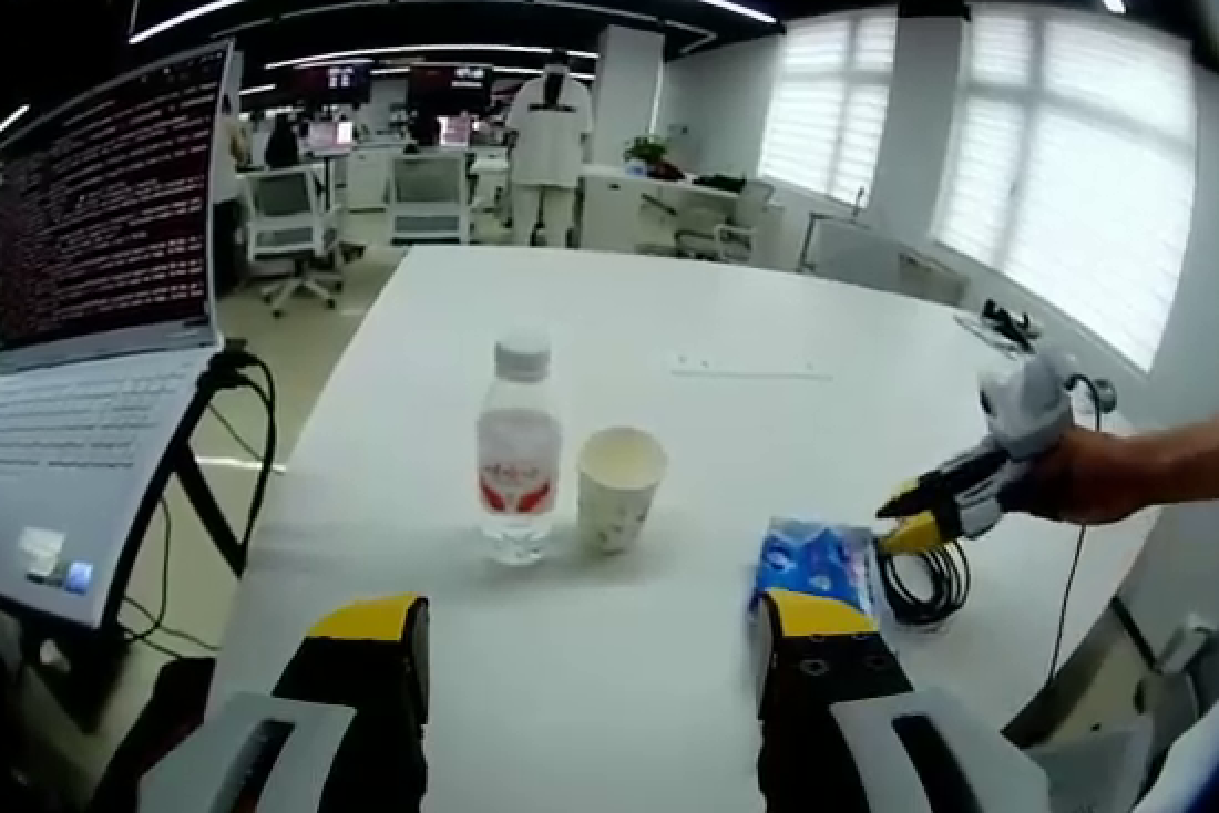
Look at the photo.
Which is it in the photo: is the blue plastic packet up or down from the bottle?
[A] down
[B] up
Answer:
A
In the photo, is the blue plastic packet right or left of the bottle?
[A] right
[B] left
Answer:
A
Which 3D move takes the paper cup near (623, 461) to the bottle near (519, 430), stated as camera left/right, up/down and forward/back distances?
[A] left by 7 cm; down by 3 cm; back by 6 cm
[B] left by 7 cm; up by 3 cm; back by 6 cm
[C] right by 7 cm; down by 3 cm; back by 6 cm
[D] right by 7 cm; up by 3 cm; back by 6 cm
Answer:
B
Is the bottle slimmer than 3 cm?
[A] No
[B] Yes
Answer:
A
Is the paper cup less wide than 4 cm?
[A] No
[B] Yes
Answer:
A
